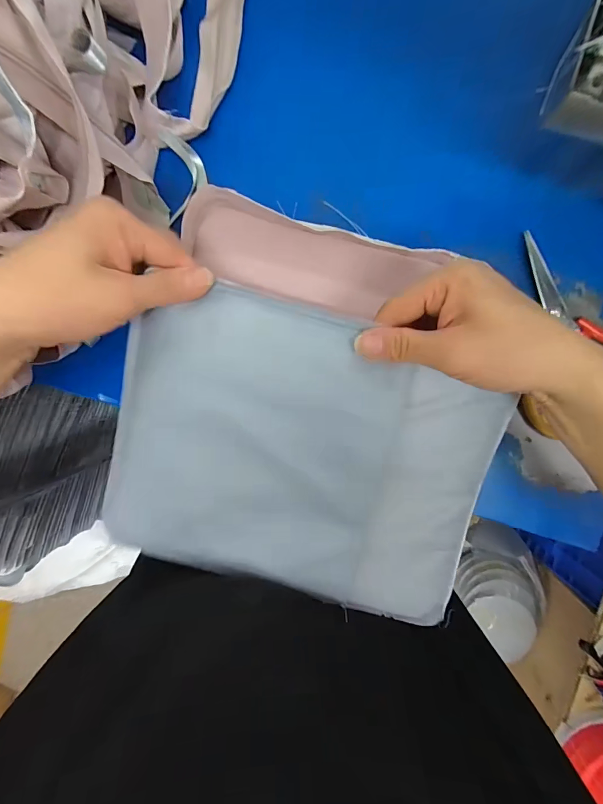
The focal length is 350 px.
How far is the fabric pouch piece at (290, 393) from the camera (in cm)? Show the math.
Edge pixels: (127, 338), (499, 445)
Real span ≈ 33.6 cm
Span in the image = √((499 − 127)² + (445 − 338)²) = 387 px
Distance from the camera = focal length × real span ÷ span in the image = 350 × 33.6 ÷ 387 = 30.4 cm
